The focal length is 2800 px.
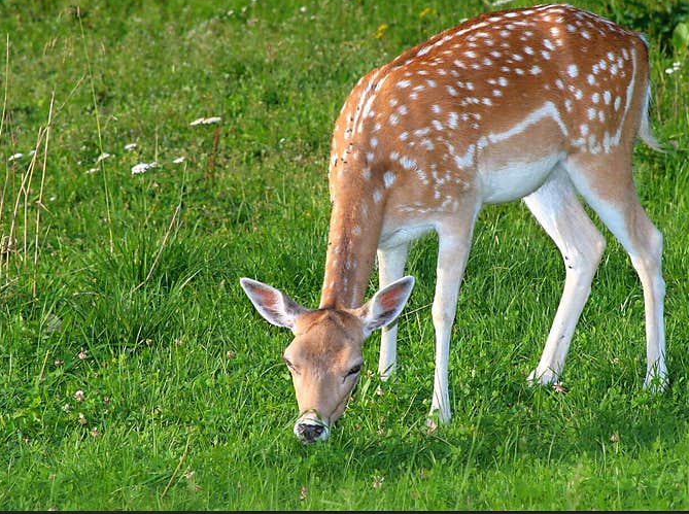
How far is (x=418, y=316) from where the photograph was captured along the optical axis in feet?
47.3

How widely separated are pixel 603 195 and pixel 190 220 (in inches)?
154

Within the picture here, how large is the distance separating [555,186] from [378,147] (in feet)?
6.54

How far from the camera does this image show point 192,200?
17.4 meters

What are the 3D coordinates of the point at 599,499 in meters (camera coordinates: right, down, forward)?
(0.97, 0.92, 10.60)

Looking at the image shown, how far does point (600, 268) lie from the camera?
15247mm

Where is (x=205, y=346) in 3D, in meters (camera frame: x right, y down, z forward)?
(-0.68, 0.44, 13.71)

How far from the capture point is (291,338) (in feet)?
45.0

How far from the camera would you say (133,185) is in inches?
696

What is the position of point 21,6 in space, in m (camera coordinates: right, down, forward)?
(-2.86, -2.21, 24.72)

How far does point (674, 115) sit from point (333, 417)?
24.4ft

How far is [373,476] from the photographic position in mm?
11410

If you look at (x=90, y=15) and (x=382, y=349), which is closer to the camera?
(x=382, y=349)

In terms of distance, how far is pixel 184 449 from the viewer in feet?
38.2

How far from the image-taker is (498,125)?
13.2 metres

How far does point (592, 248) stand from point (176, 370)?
245cm

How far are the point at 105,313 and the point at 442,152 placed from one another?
2.11 meters

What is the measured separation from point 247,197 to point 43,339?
12.7 ft

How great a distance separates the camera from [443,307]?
12.8m
